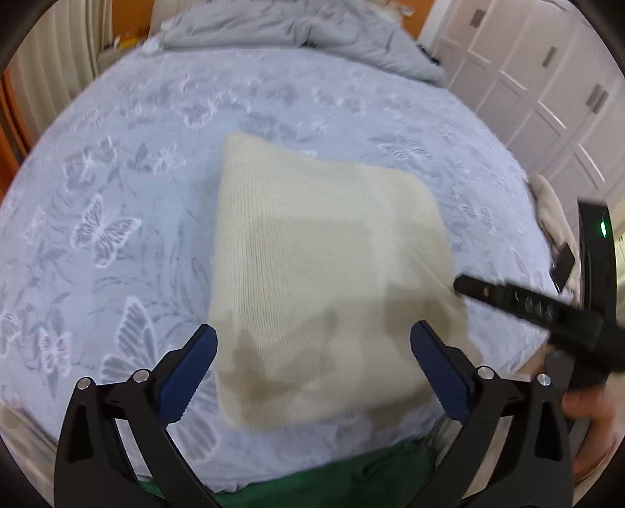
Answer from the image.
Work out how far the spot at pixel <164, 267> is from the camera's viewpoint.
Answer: 21.8 cm
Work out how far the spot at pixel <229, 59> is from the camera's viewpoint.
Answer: 56.4 cm
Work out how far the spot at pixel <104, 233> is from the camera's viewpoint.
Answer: 21.5 cm
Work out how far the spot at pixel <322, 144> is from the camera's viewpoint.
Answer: 37.4 cm
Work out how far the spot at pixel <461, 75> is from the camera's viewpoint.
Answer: 137.5 cm
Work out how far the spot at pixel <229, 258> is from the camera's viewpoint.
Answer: 17.3 cm
